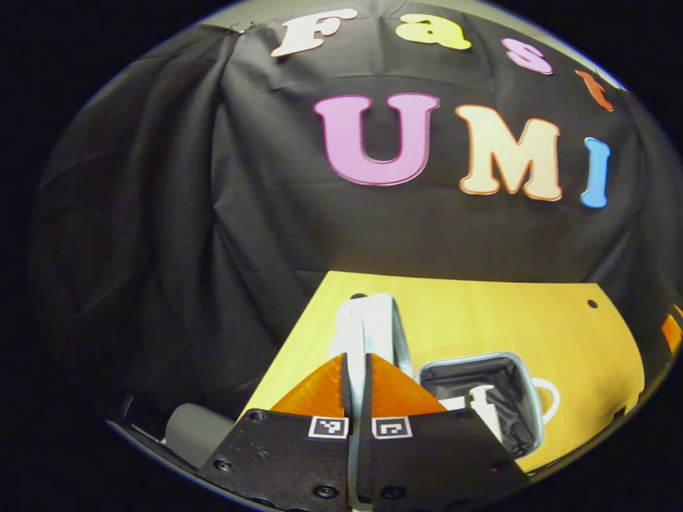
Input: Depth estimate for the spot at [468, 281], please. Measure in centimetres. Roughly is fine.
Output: 68 cm
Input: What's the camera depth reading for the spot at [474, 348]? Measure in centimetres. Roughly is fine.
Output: 44 cm
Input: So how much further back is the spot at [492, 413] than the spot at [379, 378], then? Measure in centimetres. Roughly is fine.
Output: 16 cm
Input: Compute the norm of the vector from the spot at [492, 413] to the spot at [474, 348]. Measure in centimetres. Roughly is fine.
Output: 20 cm
